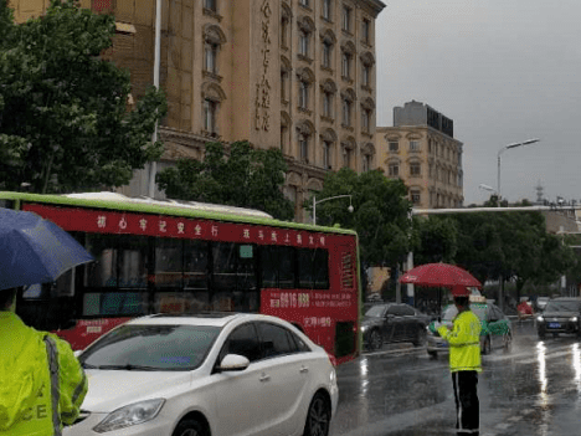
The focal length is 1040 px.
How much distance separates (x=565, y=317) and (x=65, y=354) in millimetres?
39101

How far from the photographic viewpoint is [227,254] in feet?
59.6

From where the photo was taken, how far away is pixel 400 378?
71.5ft

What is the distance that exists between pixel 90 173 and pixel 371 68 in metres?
39.4

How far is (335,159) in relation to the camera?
5966cm

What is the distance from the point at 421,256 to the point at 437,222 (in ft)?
16.2

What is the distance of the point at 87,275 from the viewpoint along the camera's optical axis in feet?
48.8

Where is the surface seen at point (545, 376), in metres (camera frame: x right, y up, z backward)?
(5.27, -3.25, -21.79)

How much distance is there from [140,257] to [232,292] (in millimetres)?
2696

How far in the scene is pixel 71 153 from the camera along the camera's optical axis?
28514 mm

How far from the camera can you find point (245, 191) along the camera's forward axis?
136ft

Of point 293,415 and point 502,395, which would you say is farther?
point 502,395

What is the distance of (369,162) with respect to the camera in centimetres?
6460

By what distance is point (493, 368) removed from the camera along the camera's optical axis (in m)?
24.6

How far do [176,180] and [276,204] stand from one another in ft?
14.1

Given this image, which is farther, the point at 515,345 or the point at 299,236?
the point at 515,345

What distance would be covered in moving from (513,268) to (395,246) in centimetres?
3031

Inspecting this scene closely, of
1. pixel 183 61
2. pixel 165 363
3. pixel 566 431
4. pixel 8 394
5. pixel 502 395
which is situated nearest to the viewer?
pixel 8 394

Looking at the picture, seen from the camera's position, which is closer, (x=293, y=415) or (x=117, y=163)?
(x=293, y=415)

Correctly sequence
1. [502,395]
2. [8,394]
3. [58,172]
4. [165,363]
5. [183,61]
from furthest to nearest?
[183,61] > [58,172] > [502,395] > [165,363] > [8,394]

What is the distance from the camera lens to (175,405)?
901 centimetres

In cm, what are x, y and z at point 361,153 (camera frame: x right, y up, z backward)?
(438, 397, -6349)

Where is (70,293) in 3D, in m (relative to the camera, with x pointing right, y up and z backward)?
(-3.05, -1.03, -14.64)
